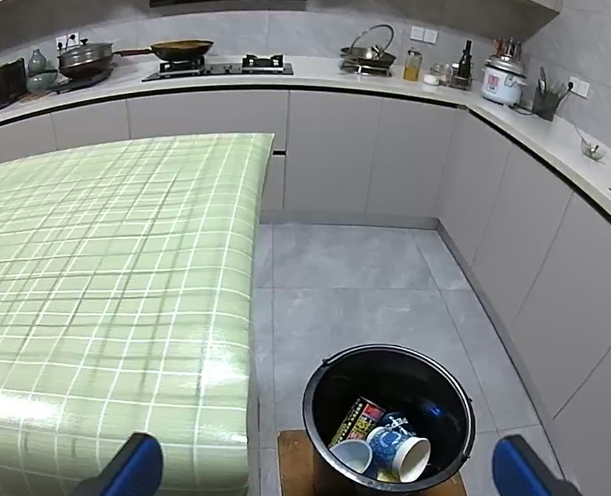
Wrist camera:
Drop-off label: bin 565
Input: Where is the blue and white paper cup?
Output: The blue and white cup is inside the black bucket.
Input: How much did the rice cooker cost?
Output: Can't tell from the photo.
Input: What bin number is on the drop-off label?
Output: Bin 565
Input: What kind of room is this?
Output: It is a kitchen with grey cabinets and a grey tiled floor.
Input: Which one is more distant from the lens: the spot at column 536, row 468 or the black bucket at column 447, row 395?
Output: the black bucket at column 447, row 395
